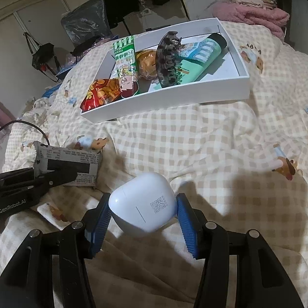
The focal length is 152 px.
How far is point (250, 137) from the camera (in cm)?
14.5
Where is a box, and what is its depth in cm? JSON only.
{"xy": [169, 95], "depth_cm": 16.6}
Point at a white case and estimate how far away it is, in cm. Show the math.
Pixel: (143, 205)
Endpoints: (114, 221), (172, 189)
Span in the image = sqrt((172 - 114)^2 + (221 - 189)^2) = 66 px
Physical span ≈ 4.7 cm
Distance from the camera = focal length * physical span / span in the image = 152 * 4.7 / 66 = 10.8 cm
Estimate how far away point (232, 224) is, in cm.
9.9
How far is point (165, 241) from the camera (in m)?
0.102
